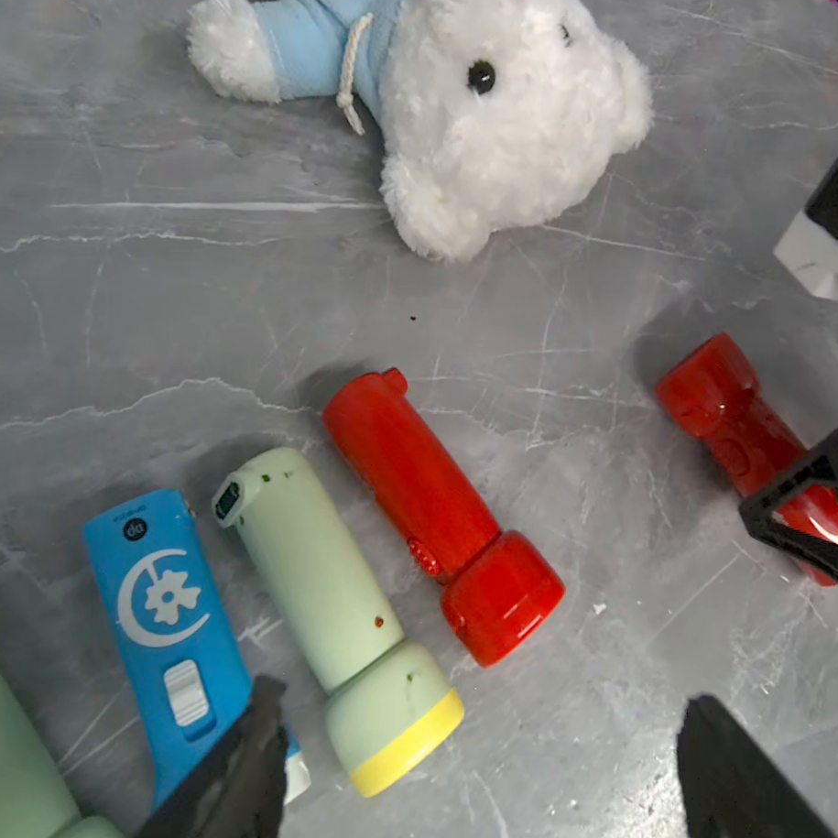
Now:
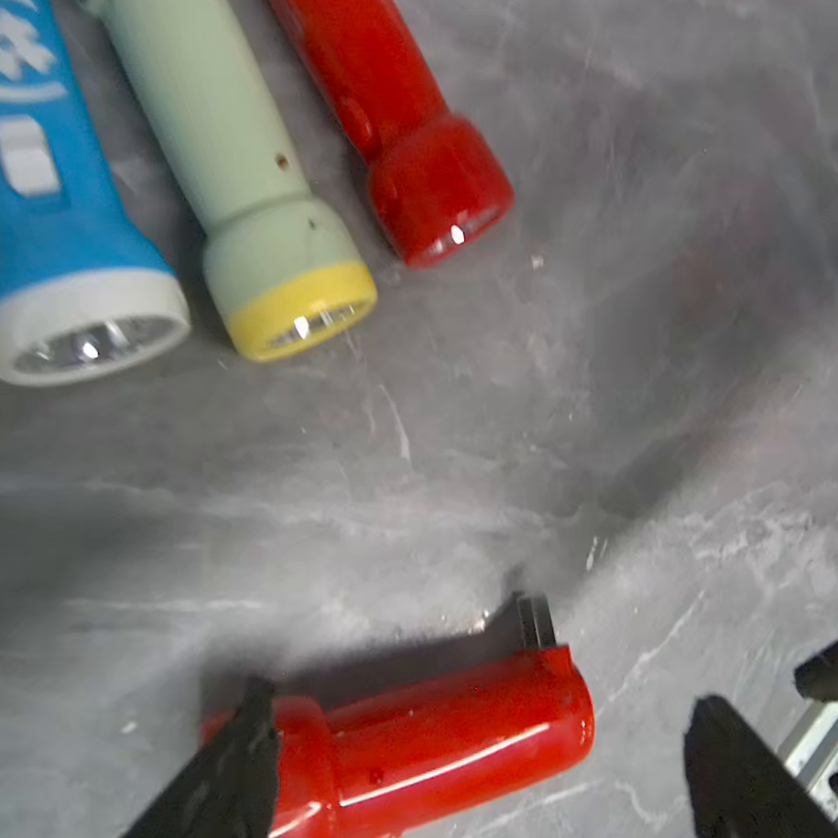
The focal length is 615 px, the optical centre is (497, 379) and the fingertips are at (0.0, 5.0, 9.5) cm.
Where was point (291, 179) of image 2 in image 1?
[388, 634]
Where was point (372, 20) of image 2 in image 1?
[428, 479]
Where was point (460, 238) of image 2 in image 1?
[525, 633]
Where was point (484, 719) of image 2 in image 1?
out of view
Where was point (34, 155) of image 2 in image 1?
[192, 692]
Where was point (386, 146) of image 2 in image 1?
[453, 578]
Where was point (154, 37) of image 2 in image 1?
[275, 546]
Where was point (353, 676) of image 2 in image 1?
out of view
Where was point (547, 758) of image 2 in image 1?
out of view
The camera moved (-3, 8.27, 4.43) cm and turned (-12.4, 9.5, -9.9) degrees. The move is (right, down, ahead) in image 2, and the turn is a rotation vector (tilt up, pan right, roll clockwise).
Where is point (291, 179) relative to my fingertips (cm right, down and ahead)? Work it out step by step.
Match in image 1: (388, 634)
Lens distortion: small, but non-square pixels can throw off triangulation
Estimated depth ≈ 18.0 cm
Right of the camera ≈ -6.0 cm
Down from the camera ≈ -5.5 cm
From the fingertips = (right, down, depth) - fingertips = (-6.0, -5.5, 18.0) - (0.0, 5.0, 9.5) = (-6.0, -10.5, 8.5) cm
Would closing now pinch that exact spot? no
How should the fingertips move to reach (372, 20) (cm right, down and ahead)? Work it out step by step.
Match in image 1: (428, 479)
Lens distortion: small, but non-square pixels can throw off triangulation
Estimated depth ≈ 19.6 cm
Right of the camera ≈ -4.0 cm
Down from the camera ≈ -10.7 cm
From the fingertips = (right, down, depth) - fingertips = (-4.0, -10.7, 19.6) - (0.0, 5.0, 9.5) = (-4.0, -15.7, 10.1) cm
Would closing now pinch that exact spot? no
